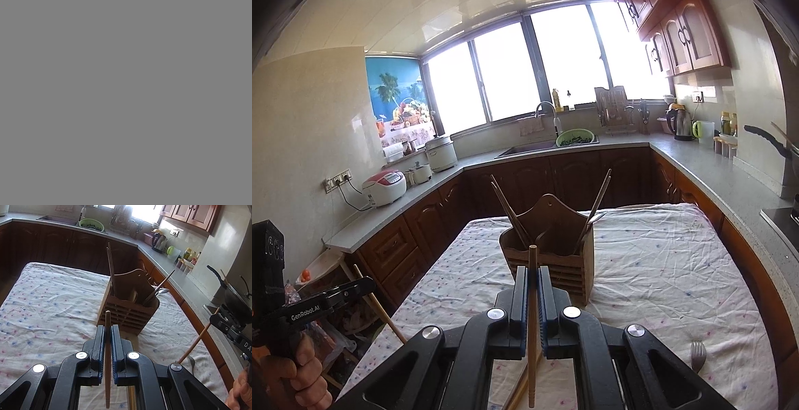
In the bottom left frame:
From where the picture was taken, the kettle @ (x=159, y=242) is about 152.5 cm away.
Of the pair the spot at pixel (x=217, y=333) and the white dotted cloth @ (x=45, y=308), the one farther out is the spot at pixel (x=217, y=333).
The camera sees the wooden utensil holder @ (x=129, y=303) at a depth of 36.6 cm.
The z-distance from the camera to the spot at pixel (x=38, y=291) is 40.3 cm.
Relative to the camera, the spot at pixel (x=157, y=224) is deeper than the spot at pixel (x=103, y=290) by 133.2 cm.
